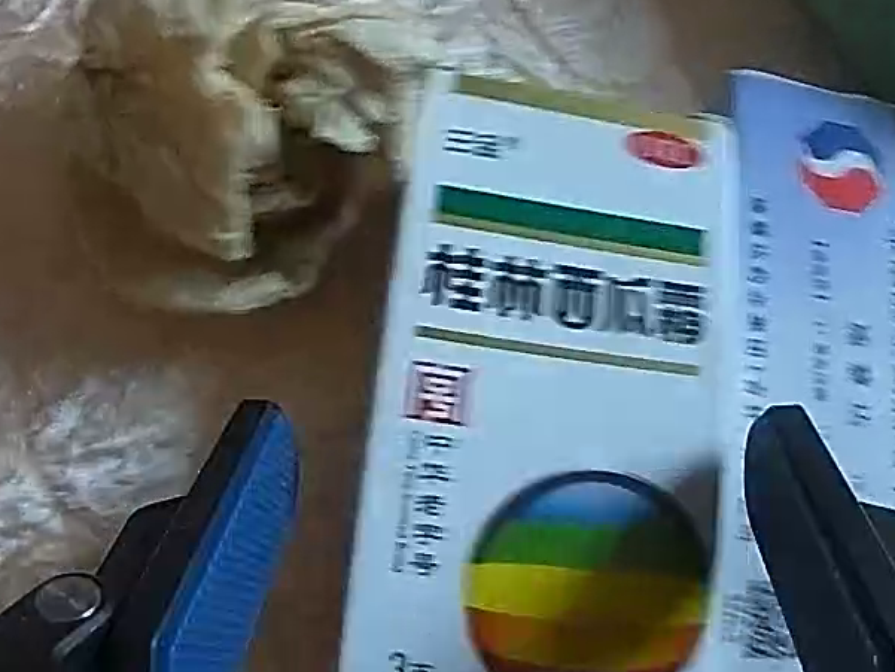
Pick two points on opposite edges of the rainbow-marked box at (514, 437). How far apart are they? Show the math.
Physical size ≈ 4.8 cm
Edges: (372, 422), (719, 460)
Size in pixels = √((719 − 372)² + (460 − 422)²) = 349 px
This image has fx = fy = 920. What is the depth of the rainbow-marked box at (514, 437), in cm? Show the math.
Distance = focal length × physical size ÷ size in pixels = 920 × 4.8 ÷ 349 = 12.7 cm
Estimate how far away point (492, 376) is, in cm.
12.3
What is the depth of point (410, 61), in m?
0.13
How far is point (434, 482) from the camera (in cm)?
11.6
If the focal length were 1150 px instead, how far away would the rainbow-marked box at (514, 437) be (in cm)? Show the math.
Distance = focal length × physical size ÷ size in pixels = 1150 × 4.8 ÷ 349 = 15.8 cm
